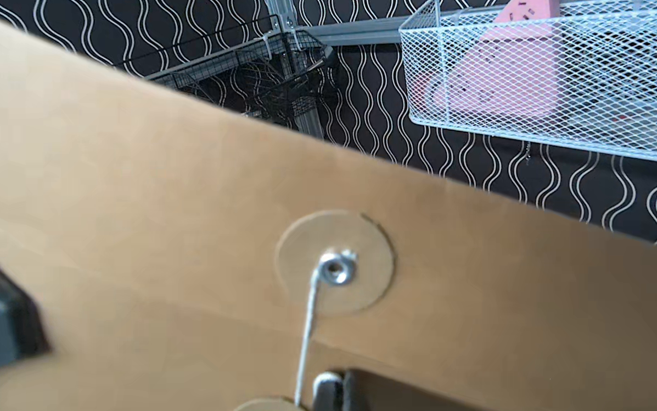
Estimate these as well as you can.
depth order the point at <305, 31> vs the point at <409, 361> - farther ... The point at <305, 31>
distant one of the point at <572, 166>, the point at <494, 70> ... The point at <572, 166>
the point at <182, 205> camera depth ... 77 mm
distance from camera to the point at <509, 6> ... 361 mm
